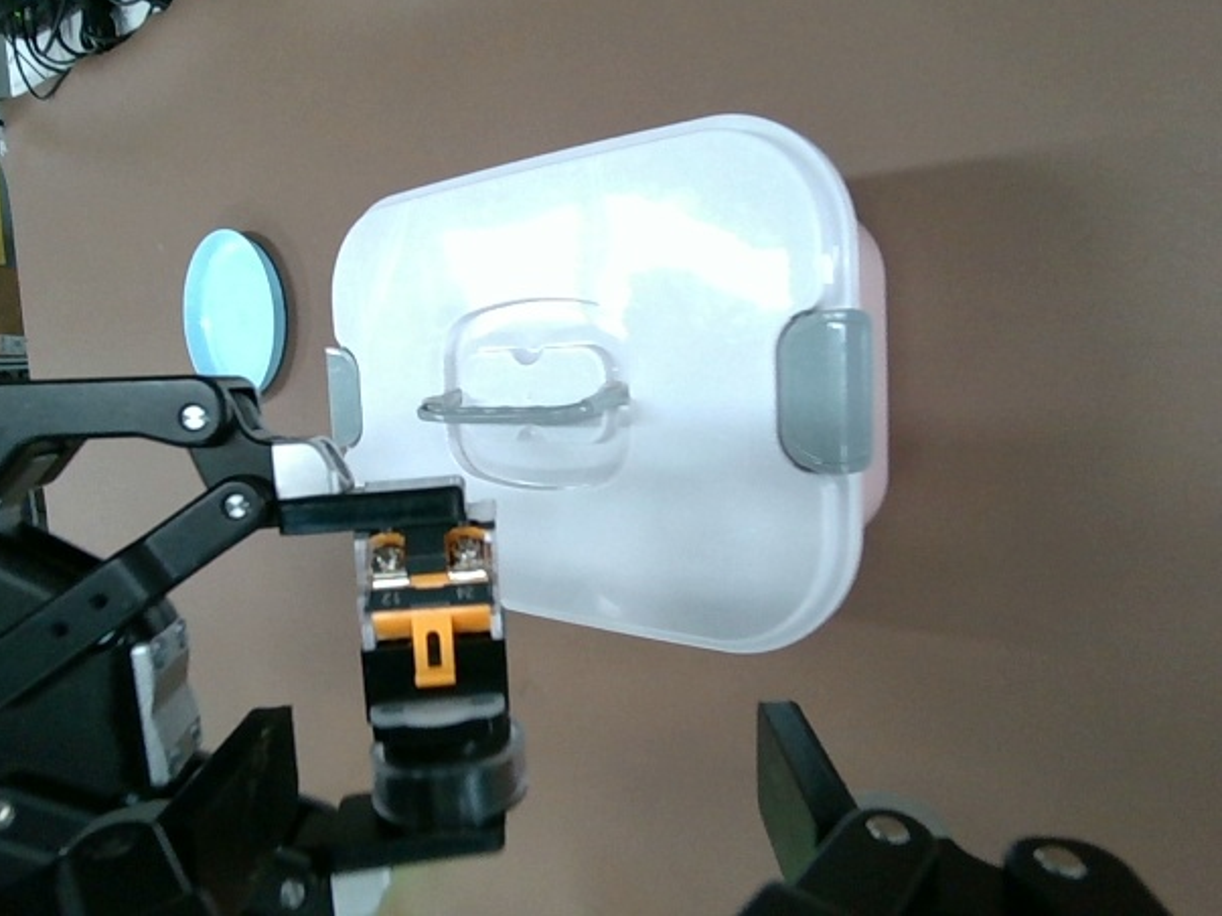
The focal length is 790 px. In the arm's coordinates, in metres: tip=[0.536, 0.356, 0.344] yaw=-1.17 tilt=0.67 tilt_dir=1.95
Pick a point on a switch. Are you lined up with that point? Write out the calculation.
Switch: pixel (434, 643)
Where the gripper would land if it went straight down: (854, 534)
Error right in the picture ≈ -0.038 m
Error up in the picture ≈ 0.005 m (measured parallel to the ground, though from here the point appears below the landing spot)
Picture right, in the arm's axes = (cos(yaw), sin(yaw)) = (cos(-1.17), sin(-1.17)) = (0.390, -0.921)
Picture up, in the arm's axes = (-sin(yaw), cos(yaw)) = (0.921, 0.390)
Move = error right × picture right + error up × picture up = -0.038 × (0.390, -0.921) + 0.005 × (0.921, 0.390) = (-0.010, 0.037) m
New position = tip + move = (0.536, 0.356) + (-0.010, 0.037) = (0.526, 0.393) m
Distance to move = √((-0.010)² + 0.037²) = 0.038 m
Lined up (within 0.02 m)? 0.038 ≥ 0.02, so no
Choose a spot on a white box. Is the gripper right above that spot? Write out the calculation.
White box: pixel (615, 227)
Where the gripper would land if it went straight down: (854, 534)
Error right in the picture ≈ -0.111 m
Error up in the picture ≈ 0.133 m
Picture right, in the arm's axes = (cos(yaw), sin(yaw)) = (cos(-1.17), sin(-1.17)) = (0.390, -0.921)
Picture up, in the arm's axes = (-sin(yaw), cos(yaw)) = (0.921, 0.390)
Move = error right × picture right + error up × picture up = -0.111 × (0.390, -0.921) + 0.133 × (0.921, 0.390) = (0.079, 0.154) m
New position = tip + move = (0.536, 0.356) + (0.079, 0.154) = (0.615, 0.510) m
Distance to move = √(0.079² + 0.154²) = 0.173 m
Lined up (within 0.02 m)? 0.173 ≥ 0.02, so no
